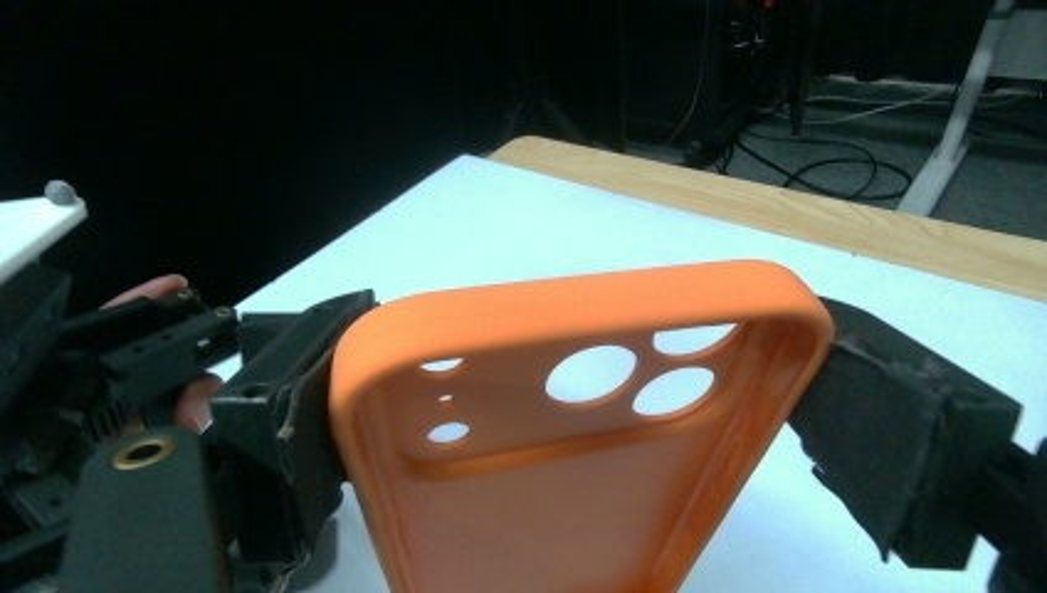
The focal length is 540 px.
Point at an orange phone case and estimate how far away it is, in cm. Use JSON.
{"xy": [546, 480], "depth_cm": 9.4}
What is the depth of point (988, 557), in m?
0.229
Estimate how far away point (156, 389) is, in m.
0.189
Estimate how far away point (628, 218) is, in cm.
45.9
